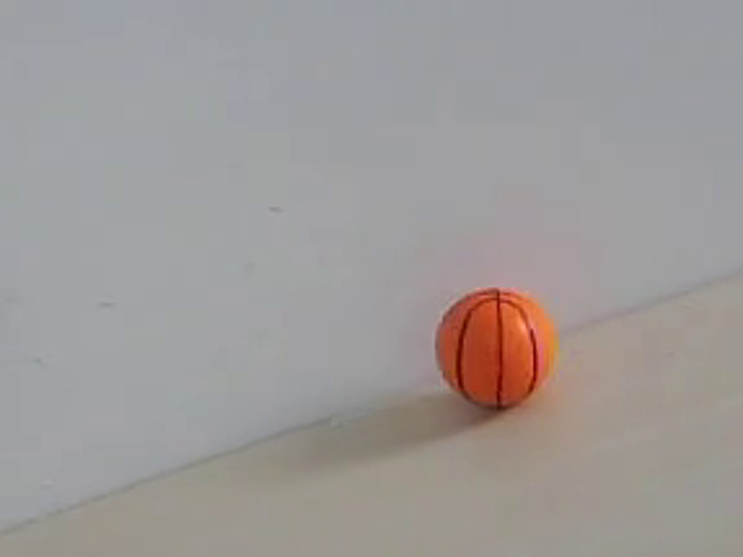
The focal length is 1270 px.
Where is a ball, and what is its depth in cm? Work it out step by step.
Position in the image: (495, 338)
Opposite edges: (454, 303), (539, 388)
Apparent size = √((539 − 454)² + (388 − 303)²) = 120 px
Actual size ≈ 6.2 cm
Distance = focal length × actual size / apparent size = 1270 × 6.2 / 120 = 65.6 cm
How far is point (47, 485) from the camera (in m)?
0.723
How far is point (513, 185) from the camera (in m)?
0.662
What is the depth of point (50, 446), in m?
0.712
